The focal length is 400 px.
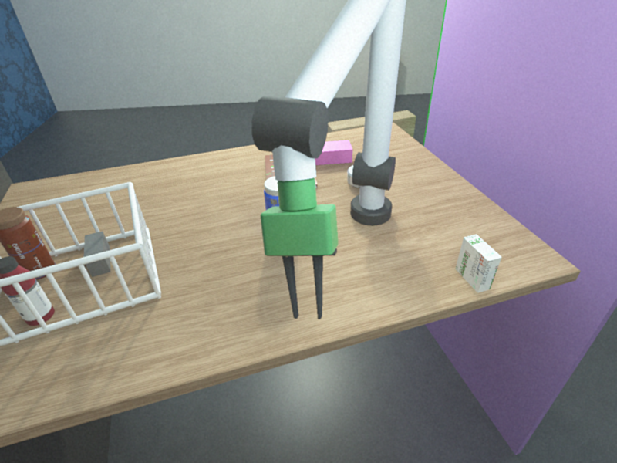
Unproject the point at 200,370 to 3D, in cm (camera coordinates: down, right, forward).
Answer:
(22.6, -17.7, 64.5)

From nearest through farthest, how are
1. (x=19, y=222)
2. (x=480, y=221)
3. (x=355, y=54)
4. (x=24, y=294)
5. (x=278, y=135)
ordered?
(x=278, y=135)
(x=355, y=54)
(x=24, y=294)
(x=19, y=222)
(x=480, y=221)

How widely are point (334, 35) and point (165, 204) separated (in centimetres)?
65.9

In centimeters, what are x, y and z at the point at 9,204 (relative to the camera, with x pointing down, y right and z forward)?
(-7.4, -80.5, 106.5)

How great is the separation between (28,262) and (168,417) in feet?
3.252

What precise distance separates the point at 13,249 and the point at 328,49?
0.700 m

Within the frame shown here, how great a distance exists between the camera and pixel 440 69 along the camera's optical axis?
133.8 cm

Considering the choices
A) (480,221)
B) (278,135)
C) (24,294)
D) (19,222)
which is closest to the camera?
(278,135)

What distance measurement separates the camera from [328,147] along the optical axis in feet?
3.859

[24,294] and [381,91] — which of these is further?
[381,91]

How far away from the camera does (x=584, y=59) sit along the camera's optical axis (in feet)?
2.807

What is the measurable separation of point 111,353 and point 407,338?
139.0 cm

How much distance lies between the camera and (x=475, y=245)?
2.434 ft

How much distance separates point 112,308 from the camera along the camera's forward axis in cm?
74.2

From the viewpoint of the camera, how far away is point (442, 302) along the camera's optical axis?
744 mm

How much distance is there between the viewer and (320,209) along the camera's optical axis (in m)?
0.550

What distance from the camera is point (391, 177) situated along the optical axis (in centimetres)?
89.1

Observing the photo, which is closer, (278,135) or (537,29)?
(278,135)

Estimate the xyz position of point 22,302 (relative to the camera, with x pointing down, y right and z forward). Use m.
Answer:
(0.124, -0.500, 0.692)

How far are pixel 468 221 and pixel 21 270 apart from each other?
36.14 inches

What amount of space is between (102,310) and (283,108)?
1.695ft

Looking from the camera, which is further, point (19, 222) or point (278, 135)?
point (19, 222)

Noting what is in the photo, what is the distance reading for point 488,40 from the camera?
110.7 centimetres
